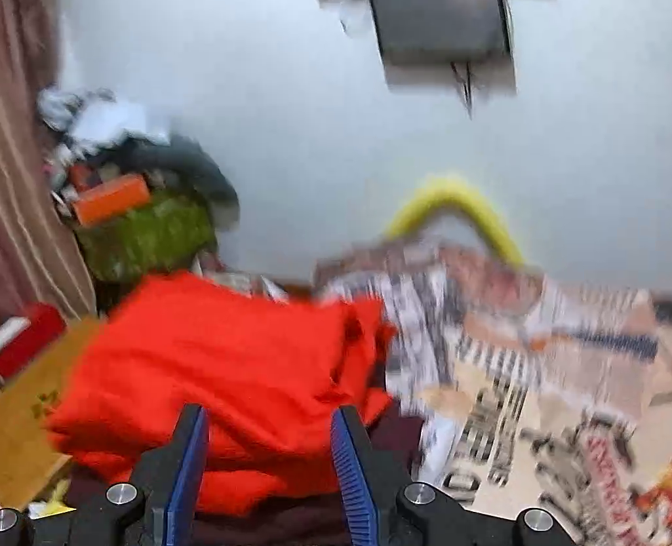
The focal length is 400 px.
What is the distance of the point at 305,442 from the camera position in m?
0.225

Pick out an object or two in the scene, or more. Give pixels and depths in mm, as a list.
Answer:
- printed cover (572, 408): 494 mm

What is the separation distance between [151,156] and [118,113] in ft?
0.864

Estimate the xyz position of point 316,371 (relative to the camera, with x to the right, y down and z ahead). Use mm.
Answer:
(-13, 67, 271)

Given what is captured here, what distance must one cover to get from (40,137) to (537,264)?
82.39 inches

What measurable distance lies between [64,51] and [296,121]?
1.273m

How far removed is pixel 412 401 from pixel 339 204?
1.074 metres

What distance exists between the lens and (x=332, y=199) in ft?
4.880

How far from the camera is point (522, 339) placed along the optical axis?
59.4 centimetres

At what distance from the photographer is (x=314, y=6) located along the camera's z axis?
3.720 feet

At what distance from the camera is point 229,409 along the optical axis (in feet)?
0.753

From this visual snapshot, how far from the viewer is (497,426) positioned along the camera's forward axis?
1.488 feet

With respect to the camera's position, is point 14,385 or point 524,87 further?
point 524,87

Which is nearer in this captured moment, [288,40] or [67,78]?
[288,40]

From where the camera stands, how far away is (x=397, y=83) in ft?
3.927

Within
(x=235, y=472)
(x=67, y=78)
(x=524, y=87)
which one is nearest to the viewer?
(x=235, y=472)

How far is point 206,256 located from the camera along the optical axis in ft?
5.505

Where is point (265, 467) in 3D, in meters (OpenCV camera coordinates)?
(-0.041, 0.120, 0.227)
